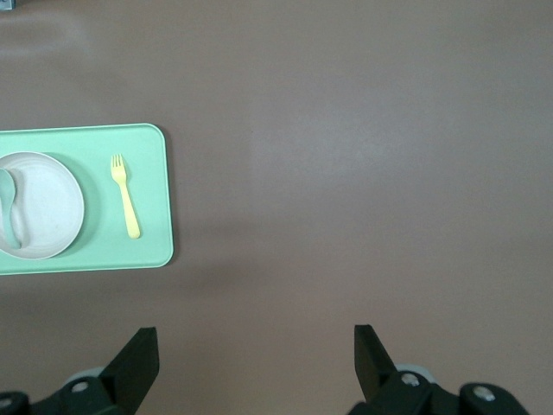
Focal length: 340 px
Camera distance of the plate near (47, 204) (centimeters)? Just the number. 62
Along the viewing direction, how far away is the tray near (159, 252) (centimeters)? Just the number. 63
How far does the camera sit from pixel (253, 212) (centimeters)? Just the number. 62
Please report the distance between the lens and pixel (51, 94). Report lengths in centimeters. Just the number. 60
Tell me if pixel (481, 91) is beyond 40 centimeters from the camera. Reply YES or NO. YES
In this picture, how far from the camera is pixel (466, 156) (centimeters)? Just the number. 61
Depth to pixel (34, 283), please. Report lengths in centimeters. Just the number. 64
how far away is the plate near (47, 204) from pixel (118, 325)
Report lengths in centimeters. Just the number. 26
